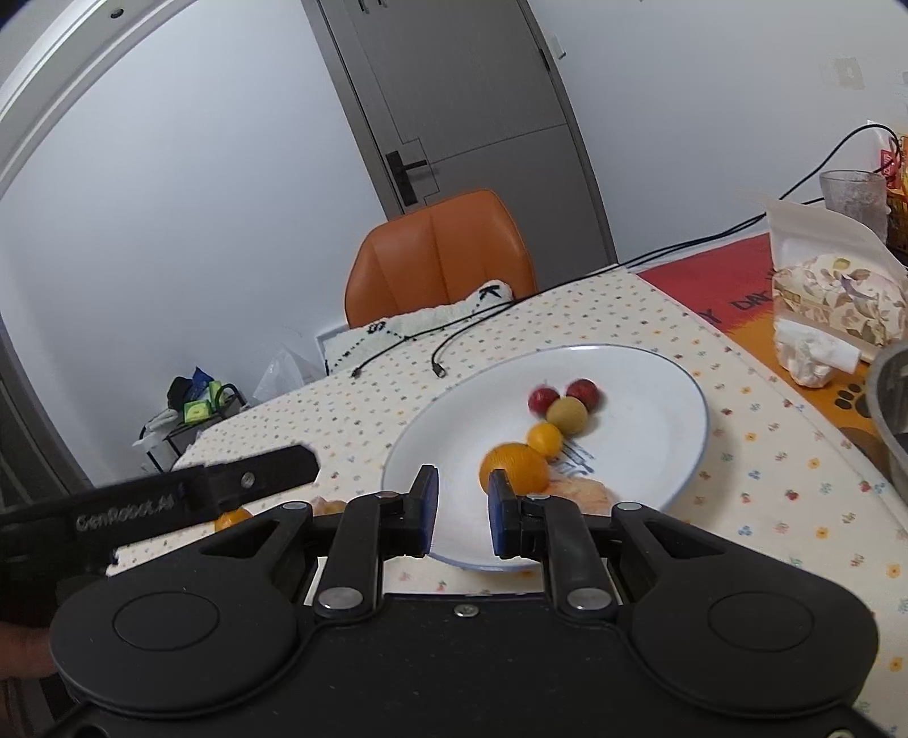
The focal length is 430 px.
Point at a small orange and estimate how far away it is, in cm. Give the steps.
Location: (543, 436)
Opposite edges: (531, 428), (561, 449)
Span in pixels = sqrt((561 - 531)**2 + (449 - 428)**2) = 37 px
Real span ~ 2.3 cm
Distance from the camera = focal length * real span / span in pixels = 430 * 2.3 / 37 = 26.7 cm
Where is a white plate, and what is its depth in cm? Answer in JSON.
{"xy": [641, 444], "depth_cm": 24.7}
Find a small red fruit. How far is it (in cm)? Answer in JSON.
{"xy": [584, 390], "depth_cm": 29.4}
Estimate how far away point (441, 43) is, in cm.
133.5
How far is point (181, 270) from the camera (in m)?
1.601
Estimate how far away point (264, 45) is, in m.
1.238
